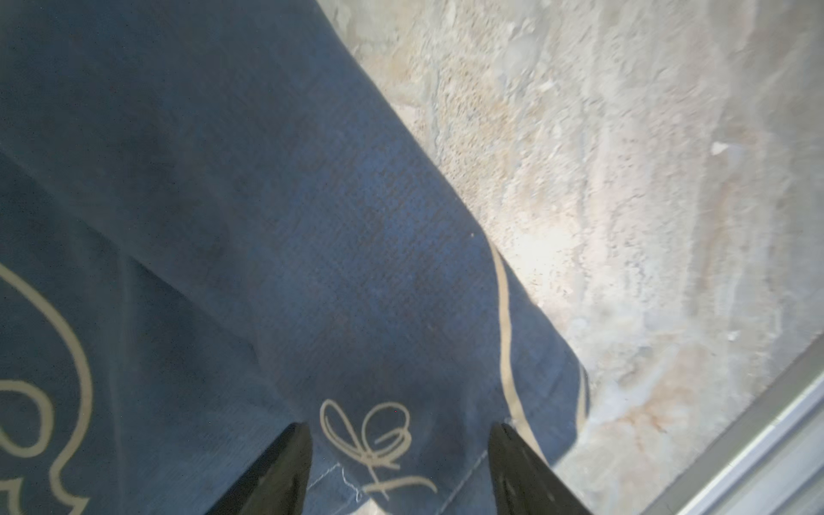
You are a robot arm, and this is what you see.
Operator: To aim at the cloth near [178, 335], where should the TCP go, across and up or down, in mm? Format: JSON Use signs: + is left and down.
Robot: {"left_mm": 99, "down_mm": -5}
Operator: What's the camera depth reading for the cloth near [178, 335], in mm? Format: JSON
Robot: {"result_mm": 125}
